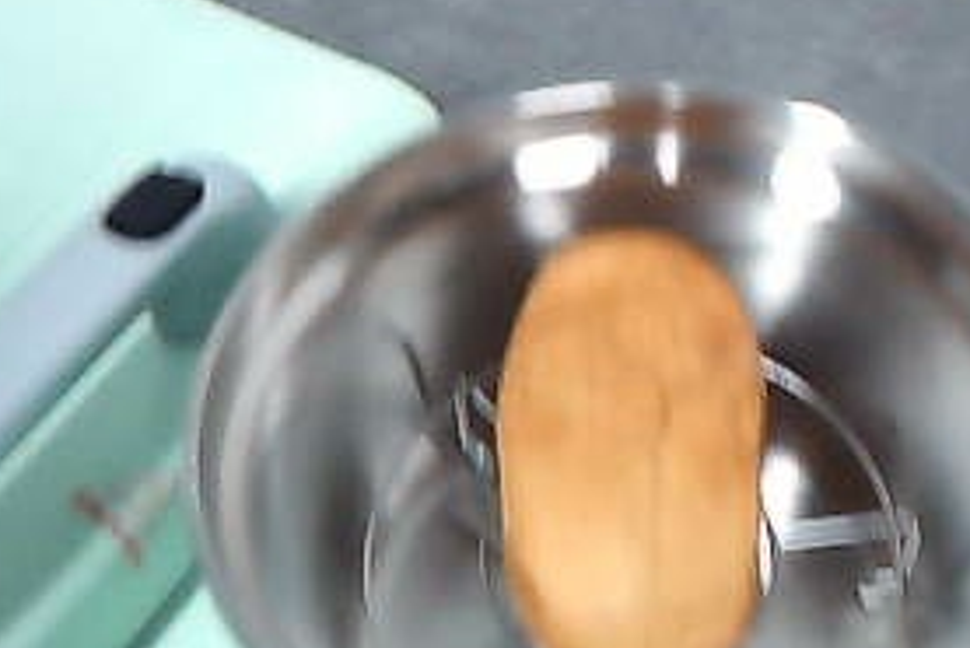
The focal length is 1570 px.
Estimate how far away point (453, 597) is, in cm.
31.6
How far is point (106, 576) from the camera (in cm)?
33.0
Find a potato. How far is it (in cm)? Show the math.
Pixel: (632, 359)
Opposite edges: (499, 464), (758, 464)
Span in the image = 758 - 499 = 259 px
Real span: about 4.6 cm
Distance from the camera = focal length * real span / span in the image = 1570 * 4.6 / 259 = 27.9 cm
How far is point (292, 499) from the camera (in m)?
0.30
